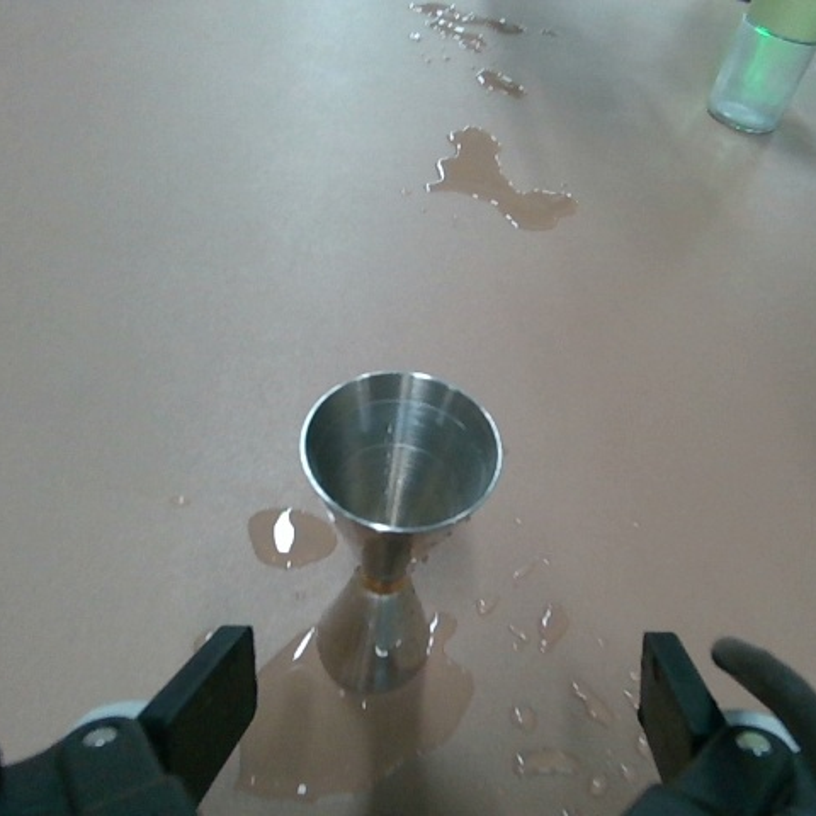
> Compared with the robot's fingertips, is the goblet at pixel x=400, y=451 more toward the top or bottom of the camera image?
Top.
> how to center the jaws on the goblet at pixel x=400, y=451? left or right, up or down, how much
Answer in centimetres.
Left 1.4cm, up 5.1cm.
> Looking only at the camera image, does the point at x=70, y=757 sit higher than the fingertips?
No.
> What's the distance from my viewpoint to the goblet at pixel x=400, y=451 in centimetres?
18.1cm.
